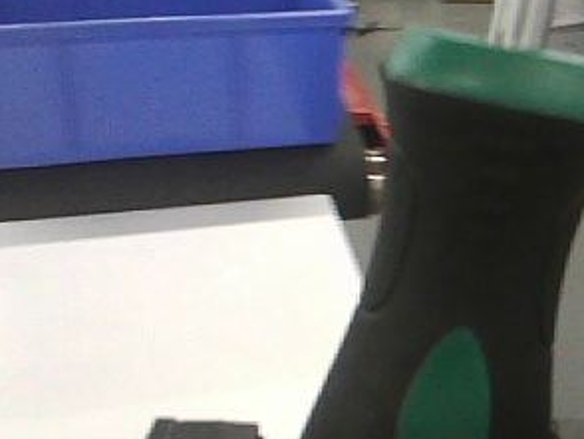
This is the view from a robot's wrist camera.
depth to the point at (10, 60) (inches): 44.5
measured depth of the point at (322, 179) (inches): 47.4
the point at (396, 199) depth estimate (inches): 3.9
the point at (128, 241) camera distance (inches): 43.9
